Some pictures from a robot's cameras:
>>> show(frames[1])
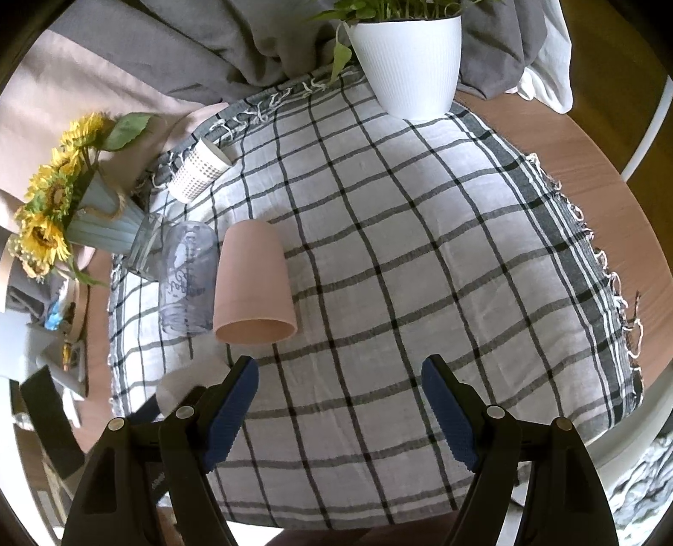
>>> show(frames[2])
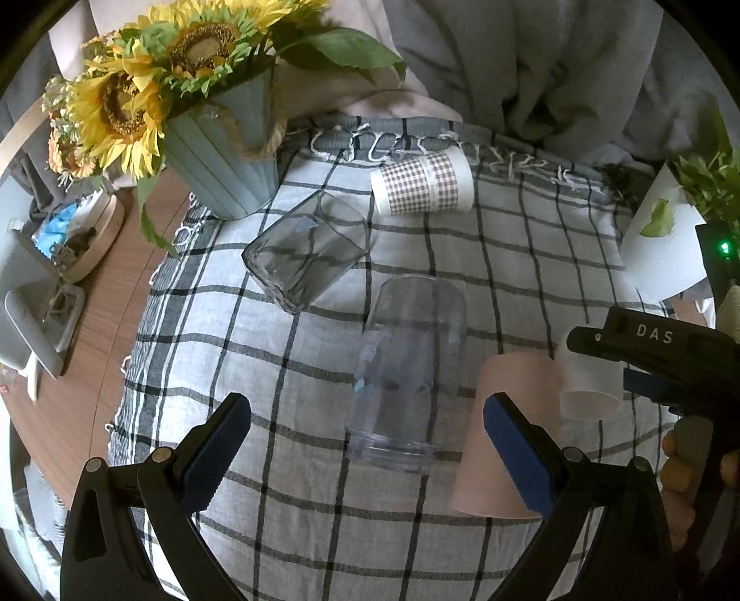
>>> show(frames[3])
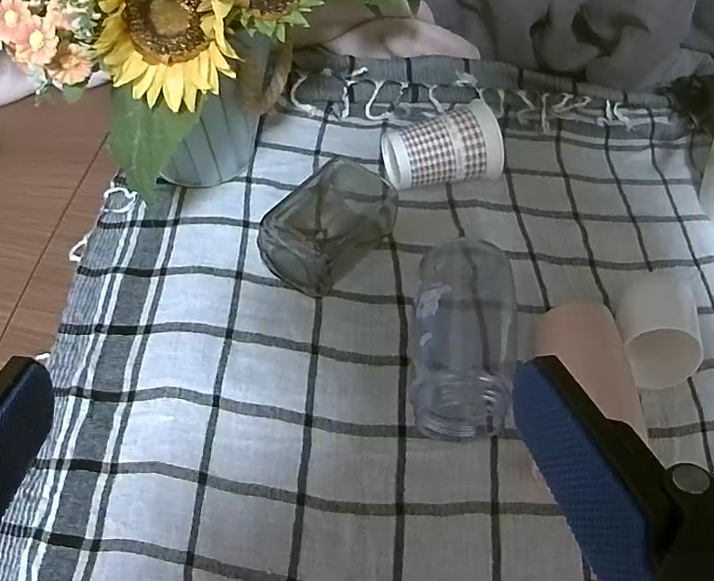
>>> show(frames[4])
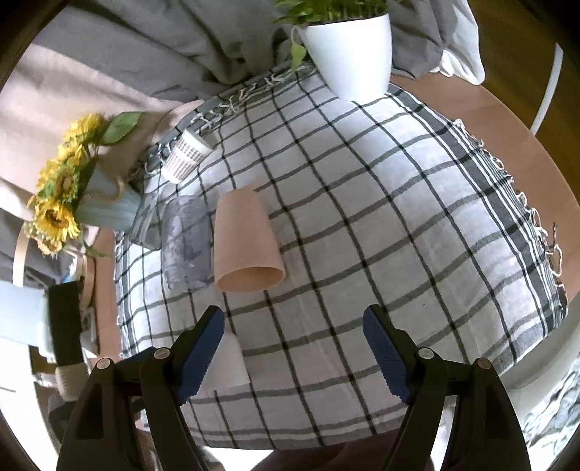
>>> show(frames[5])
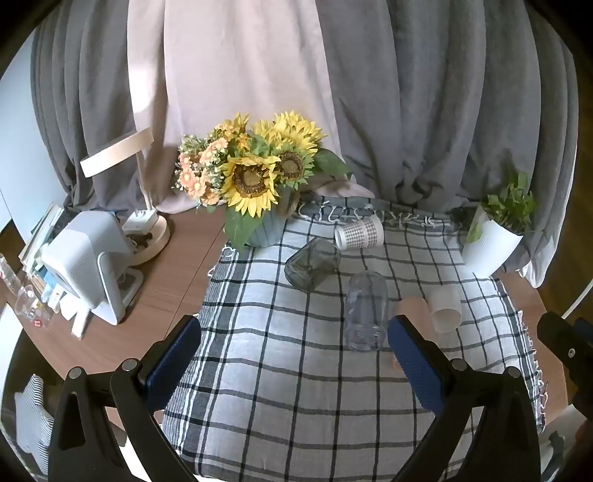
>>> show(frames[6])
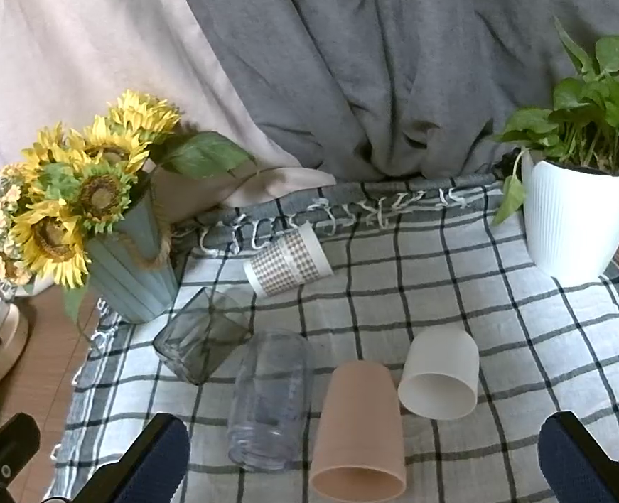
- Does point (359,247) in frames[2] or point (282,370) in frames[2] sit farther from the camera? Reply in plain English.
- Point (359,247) in frames[2], by depth.
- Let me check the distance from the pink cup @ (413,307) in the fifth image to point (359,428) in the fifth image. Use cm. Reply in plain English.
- Around 20.1 centimetres.
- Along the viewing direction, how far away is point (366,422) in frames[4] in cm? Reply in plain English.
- Roughly 17.0 centimetres from the viewpoint.
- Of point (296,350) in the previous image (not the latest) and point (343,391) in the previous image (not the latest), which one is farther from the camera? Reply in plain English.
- The farther one is point (296,350) in the previous image (not the latest).
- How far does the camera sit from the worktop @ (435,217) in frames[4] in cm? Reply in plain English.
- Approximately 20.9 centimetres.
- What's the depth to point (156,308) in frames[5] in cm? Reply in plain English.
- It's about 37.9 centimetres away.
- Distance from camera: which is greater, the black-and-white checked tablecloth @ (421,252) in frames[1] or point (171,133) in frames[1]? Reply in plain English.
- Point (171,133) in frames[1] is deeper.
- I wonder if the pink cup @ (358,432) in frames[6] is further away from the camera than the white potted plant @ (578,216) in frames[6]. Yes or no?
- No.
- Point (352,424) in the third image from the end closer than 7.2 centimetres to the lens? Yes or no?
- No.
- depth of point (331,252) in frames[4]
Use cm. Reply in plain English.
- About 24.2 centimetres from the camera.
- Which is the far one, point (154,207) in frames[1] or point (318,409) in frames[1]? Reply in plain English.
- That would be point (154,207) in frames[1].
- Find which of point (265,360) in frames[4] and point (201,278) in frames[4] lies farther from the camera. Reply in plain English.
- Point (201,278) in frames[4], by depth.
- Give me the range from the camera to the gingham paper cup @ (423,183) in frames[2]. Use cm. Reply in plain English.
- Roughly 24.2 centimetres from the viewpoint.
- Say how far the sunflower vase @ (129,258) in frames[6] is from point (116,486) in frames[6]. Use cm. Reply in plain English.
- The distance is about 44.7 centimetres.
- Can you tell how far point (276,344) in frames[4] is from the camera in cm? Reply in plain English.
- Its depth is about 23.2 centimetres.
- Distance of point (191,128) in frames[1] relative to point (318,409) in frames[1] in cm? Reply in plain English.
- Roughly 53.3 centimetres in a straight line.
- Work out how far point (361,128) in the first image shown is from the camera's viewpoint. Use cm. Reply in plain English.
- Somewhere near 31.9 centimetres.
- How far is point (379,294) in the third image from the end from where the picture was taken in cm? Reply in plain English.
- I'd say 21.1 centimetres.
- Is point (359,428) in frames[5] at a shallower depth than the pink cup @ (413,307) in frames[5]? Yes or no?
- Yes.
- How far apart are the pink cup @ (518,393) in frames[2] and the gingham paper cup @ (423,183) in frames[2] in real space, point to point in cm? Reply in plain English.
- approx 19.6 centimetres
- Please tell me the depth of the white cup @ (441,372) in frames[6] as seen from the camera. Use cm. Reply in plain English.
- It's 32.2 centimetres away.
